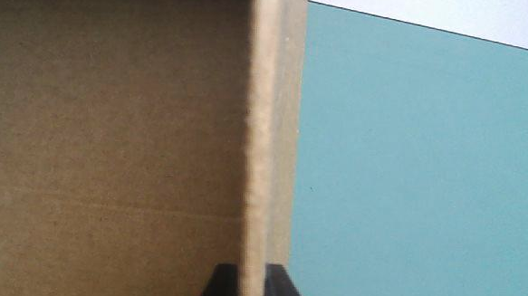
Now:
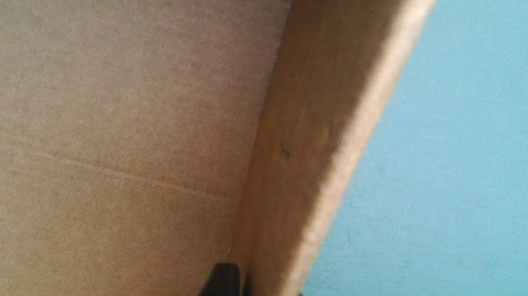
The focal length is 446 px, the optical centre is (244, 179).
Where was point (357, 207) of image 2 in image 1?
out of view
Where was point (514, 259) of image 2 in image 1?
out of view
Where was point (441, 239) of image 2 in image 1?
out of view
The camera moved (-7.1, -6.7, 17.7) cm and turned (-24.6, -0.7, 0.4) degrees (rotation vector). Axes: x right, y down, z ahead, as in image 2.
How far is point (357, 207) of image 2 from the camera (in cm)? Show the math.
Same point in image 1: out of view, so can't triangulate
Depth: about 22.3 cm
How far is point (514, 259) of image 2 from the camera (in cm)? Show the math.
Same point in image 1: out of view, so can't triangulate
Depth: about 22.6 cm
